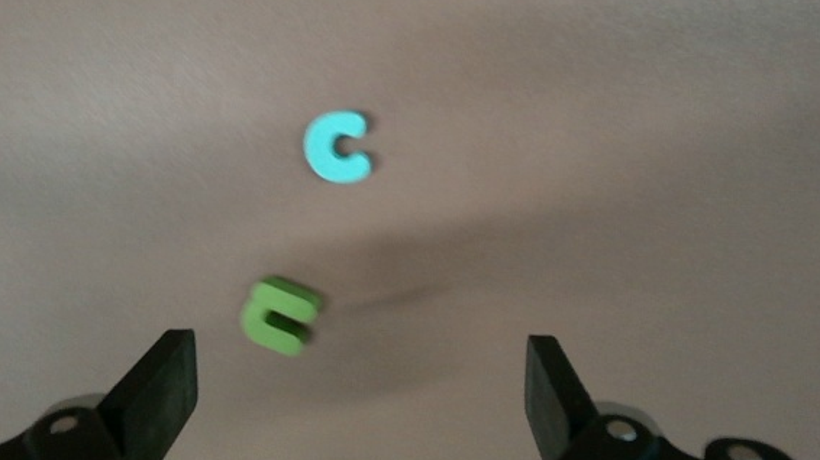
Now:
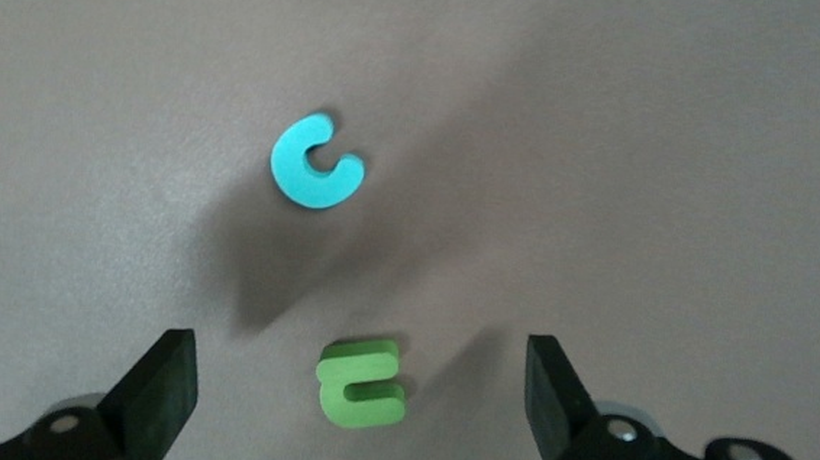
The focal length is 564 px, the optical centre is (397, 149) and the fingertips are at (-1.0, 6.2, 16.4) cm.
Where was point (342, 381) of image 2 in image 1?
[267, 306]
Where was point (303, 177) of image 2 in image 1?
[325, 153]
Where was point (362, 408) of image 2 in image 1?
[272, 333]
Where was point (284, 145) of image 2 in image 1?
[320, 124]
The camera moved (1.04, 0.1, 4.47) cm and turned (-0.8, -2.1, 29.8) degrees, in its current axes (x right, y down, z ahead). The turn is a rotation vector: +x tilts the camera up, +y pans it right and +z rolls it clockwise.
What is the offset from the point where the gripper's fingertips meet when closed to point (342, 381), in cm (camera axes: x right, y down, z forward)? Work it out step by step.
In image 1: (267, 306)
Lens distortion: small
Corrected for the turn = (267, 306) rotated by (0.8, 2.1, -29.8) degrees = (380, 335)
Disparity in y = 335 - 381 = -46 px
Pixels from centre = 335 - 149 = 186 px
Depth = (focal length * move down - pixels from centre * move ahead) / disparity = (564 * 0.1 - 186 * 4.47) / (-46) = (56.4 - 831.42) / (-46) = -775.02 / (-46) = 16.8 cm
Right of the camera = (x - centre x) * depth / focal length = (342 - 397) * 16.8 / 564 = -1.6 cm
Down from the camera = (y - centre y) * depth / focal length = (381 - 149) * 16.8 / 564 = 6.9 cm
From the fingertips = (right, down, depth) - fingertips = (-1.6, 6.9, 16.8) - (-1.0, 6.2, 16.4) = (-0.6, 0.7, 0.4) cm
Between the fingers? yes
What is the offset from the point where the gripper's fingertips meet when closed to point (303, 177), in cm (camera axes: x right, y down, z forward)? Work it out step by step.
In image 1: (325, 153)
Lens distortion: small
Corrected for the turn = (325, 153) rotated by (0.8, 2.1, -29.8) degrees = (354, 175)
Disparity in x = 354 - 303 = 51 px
Pixels from centre = 354 - 397 = -43 px
Depth = (focal length * move right - pixels from centre * move ahead) / disparity = (564 * 1.04 - (-43) * 4.47) / 51 = (586.56 - (-192.21)) / 51 = 778.77 / 51 = 15.3 cm
Right of the camera = (x - centre x) * depth / focal length = (303 - 397) * 15.3 / 564 = -2.6 cm
Down from the camera = (y - centre y) * depth / focal length = (177 - 149) * 15.3 / 564 = 0.8 cm
From the fingertips = (right, down, depth) - fingertips = (-2.6, 0.8, 15.3) - (-1.0, 6.2, 16.4) = (-1.6, -5.4, -1.1) cm
Between the fingers? no
